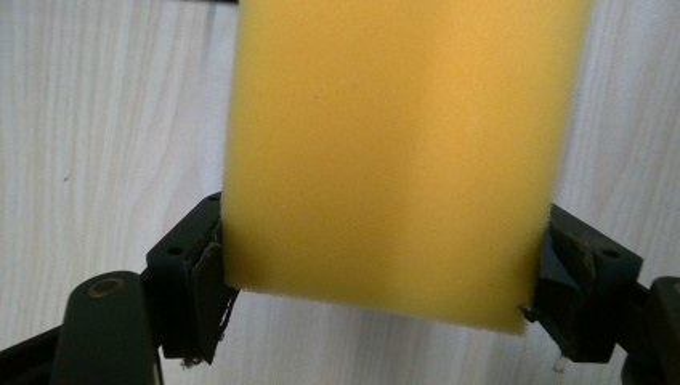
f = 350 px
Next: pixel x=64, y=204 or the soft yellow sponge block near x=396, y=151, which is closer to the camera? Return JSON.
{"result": "soft yellow sponge block near x=396, y=151"}

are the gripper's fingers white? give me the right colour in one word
black

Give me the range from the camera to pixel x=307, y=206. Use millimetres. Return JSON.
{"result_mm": 73}

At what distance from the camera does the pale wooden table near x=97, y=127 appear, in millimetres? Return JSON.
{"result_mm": 166}

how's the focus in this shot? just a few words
a bit soft and blurry

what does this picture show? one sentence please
a black two-fingered gripper is holding a yellow sponge block over a pale wood-grain surface.

